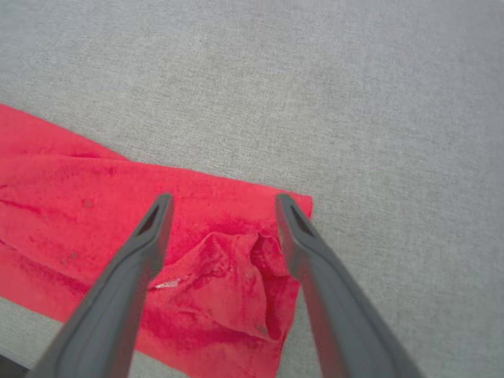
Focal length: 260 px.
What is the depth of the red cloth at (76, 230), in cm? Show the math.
Real size ~ 13.6 cm
Endpoints: (49, 316), (104, 148)
Apparent size = sqrt((104 - 49)**2 + (316 - 148)**2) = 177 px
Depth = focal length * real size / apparent size = 260 * 13.6 / 177 = 20.0 cm
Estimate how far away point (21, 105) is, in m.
0.243
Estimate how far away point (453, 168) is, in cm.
19.9
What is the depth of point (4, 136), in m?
0.225
